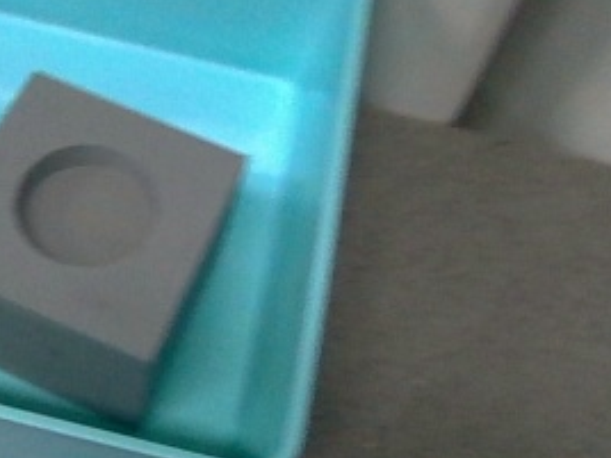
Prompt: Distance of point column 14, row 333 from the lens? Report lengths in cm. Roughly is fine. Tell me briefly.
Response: Looks like 31 cm.

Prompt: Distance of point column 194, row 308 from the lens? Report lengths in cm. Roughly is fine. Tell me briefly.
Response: Looks like 39 cm.

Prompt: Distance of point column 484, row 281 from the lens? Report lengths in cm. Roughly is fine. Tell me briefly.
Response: Looks like 43 cm.

